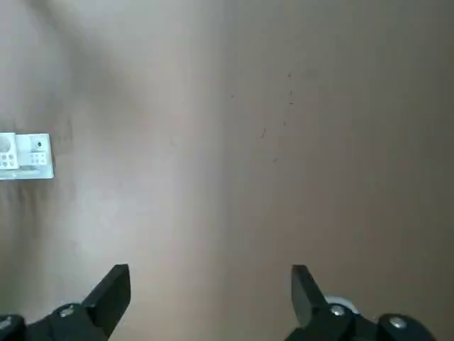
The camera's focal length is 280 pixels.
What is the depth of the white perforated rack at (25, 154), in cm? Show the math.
Real span ≈ 9.9 cm
Opposite edges: (26, 134), (26, 178)
Apparent span = 178 − 134 = 44 px
Distance = focal length × real span / apparent span = 280 × 9.9 / 44 = 63.0 cm
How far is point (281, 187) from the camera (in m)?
0.59
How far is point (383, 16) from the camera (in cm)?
53.6
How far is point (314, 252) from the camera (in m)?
0.60
